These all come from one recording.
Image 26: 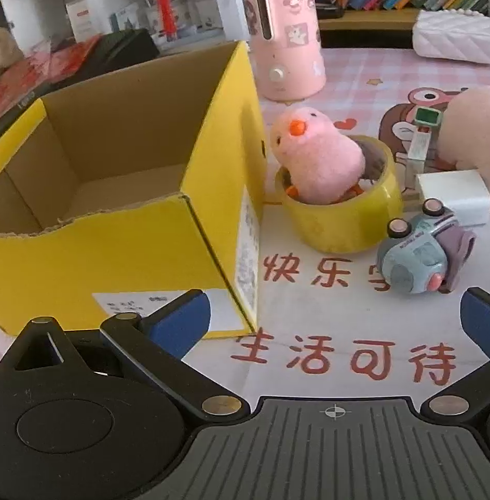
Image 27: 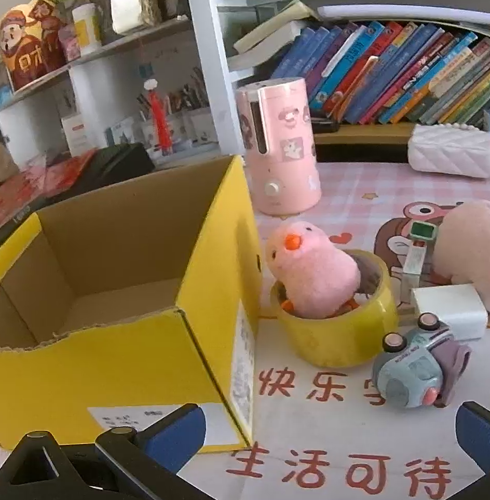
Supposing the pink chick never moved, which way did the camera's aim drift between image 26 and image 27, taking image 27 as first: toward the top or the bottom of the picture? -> the bottom
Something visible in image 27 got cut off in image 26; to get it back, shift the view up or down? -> up
